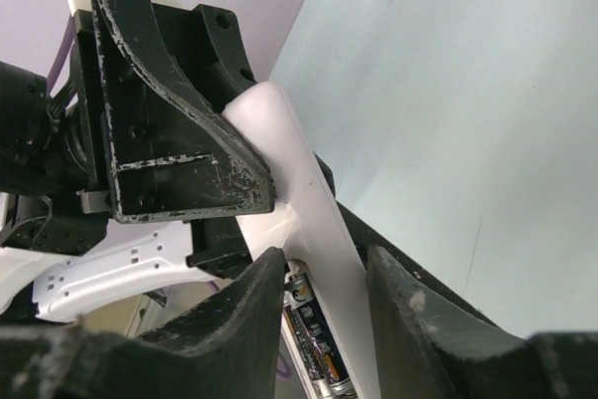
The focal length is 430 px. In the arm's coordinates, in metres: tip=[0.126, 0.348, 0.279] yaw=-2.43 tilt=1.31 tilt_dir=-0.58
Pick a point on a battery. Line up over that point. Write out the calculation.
Battery: pixel (304, 306)
Going straight down, the gripper lands at: (570, 304)
Offset right in the picture ≈ -0.010 m
Offset up in the picture ≈ -0.016 m
Picture right, in the arm's axes = (cos(yaw), sin(yaw)) = (cos(-2.43), sin(-2.43)) = (-0.757, -0.653)
Picture up, in the arm's axes = (-sin(yaw), cos(yaw)) = (0.653, -0.757)
Move = offset right × picture right + offset up × picture up = -0.010 × (-0.757, -0.653) + (-0.016) × (0.653, -0.757) = (-0.003, 0.019) m
Goal = tip + move = (0.126, 0.348) + (-0.003, 0.019) = (0.123, 0.367) m
Distance to move = √((-0.003)² + 0.019²) = 0.019 m
Lined up to begin with (within 0.02 m)? 0.019 < 0.02, so yes
